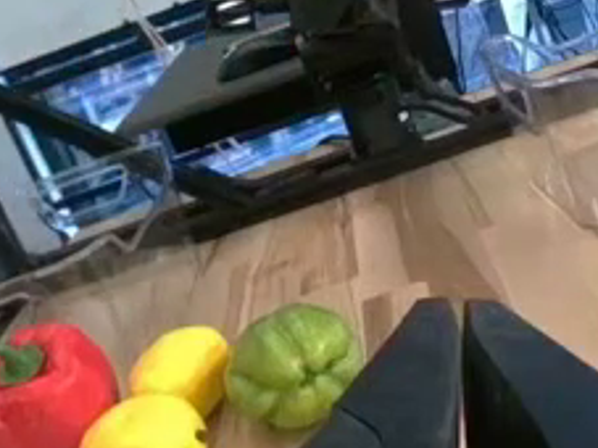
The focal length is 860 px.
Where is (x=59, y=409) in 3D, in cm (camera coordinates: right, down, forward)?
(-12.1, 9.4, 45.6)

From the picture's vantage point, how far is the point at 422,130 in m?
0.79

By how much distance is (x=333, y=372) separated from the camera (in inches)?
16.94

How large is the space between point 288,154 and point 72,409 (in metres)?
0.52

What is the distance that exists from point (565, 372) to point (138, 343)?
576 millimetres

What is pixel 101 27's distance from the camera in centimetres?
339.9

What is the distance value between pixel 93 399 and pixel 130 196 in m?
0.33

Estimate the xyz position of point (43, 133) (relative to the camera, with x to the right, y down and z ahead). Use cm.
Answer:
(-21.9, -8.0, 76.9)

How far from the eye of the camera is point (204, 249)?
77.1 centimetres

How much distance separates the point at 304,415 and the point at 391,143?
381 millimetres

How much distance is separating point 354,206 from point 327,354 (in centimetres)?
31.3

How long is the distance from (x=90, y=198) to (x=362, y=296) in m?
0.31

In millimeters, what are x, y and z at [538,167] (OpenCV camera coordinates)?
(187, -44, 650)

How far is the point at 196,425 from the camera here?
43.8cm

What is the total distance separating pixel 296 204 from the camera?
0.77m

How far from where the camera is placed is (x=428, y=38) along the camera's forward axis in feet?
3.44

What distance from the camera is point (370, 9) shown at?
1.808 ft

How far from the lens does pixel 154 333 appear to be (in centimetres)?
63.8
